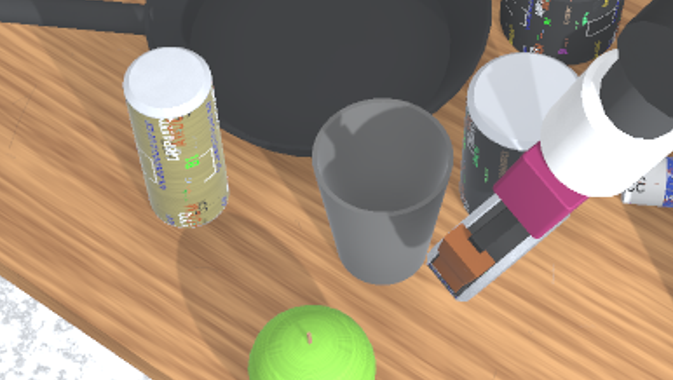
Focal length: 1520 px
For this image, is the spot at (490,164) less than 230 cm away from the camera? yes
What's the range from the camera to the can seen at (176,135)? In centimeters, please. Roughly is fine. 91 cm
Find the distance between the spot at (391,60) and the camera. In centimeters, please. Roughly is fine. 107 cm
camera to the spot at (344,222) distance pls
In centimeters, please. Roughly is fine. 91 cm
